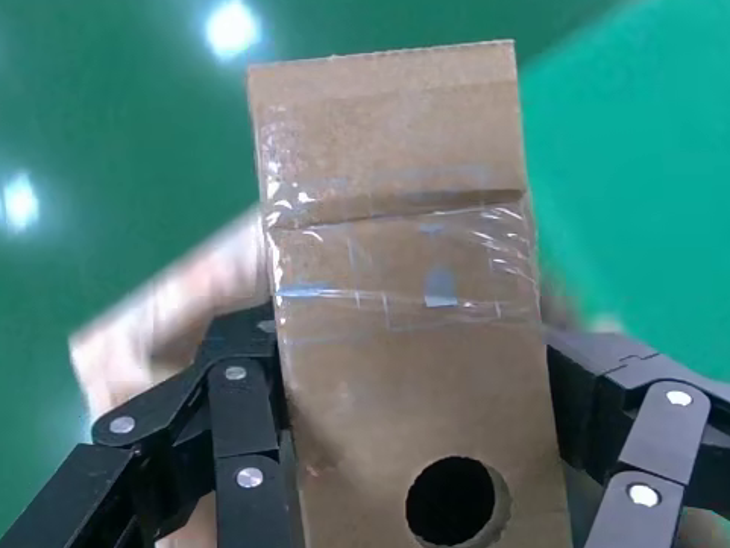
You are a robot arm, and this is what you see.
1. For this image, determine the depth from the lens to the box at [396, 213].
0.126 m.
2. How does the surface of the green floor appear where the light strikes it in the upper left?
It appears glossy, with bright white reflections.
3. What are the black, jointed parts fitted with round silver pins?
Gripper fingers
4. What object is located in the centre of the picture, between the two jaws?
A cardboard box
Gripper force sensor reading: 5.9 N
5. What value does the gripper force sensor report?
5.9 N
